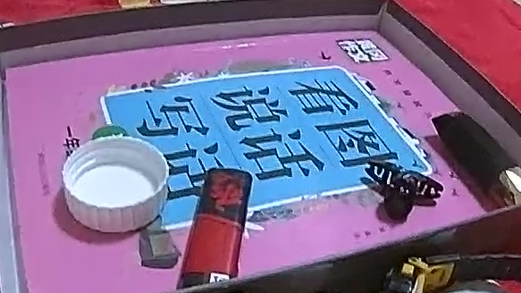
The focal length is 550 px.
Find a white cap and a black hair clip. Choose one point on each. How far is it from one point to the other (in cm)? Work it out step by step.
White cap: pixel (113, 181), depth ≈ 26.2 cm
Black hair clip: pixel (401, 188), depth ≈ 27.4 cm
Gap across the image ≈ 14.4 cm
Depth gap = 27.4 - 26.2 = 1.2 cm
Distance = √(gap across the image² + depth gap²) = √(14.4² + 1.2²) = 14.4 cm
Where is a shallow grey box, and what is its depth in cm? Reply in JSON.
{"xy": [481, 99], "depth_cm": 33.7}
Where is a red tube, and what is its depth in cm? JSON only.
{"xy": [215, 228], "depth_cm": 24.4}
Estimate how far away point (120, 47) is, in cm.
35.6
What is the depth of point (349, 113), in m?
0.335
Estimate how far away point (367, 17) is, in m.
0.413
